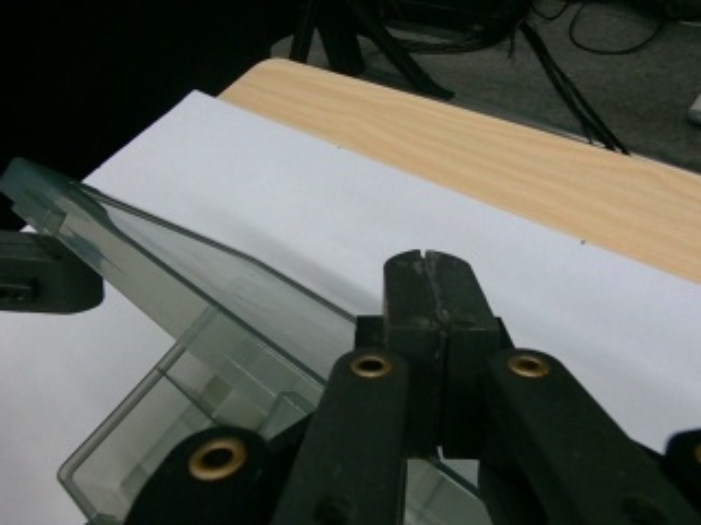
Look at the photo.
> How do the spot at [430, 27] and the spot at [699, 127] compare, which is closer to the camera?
the spot at [699, 127]
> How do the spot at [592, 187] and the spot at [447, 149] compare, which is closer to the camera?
the spot at [592, 187]
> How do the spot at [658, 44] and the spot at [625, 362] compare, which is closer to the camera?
the spot at [625, 362]
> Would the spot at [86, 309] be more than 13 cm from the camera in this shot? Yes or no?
yes
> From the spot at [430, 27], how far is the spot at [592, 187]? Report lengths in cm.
approx. 138.5 cm
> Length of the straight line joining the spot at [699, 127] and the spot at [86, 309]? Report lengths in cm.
approx. 133.2 cm
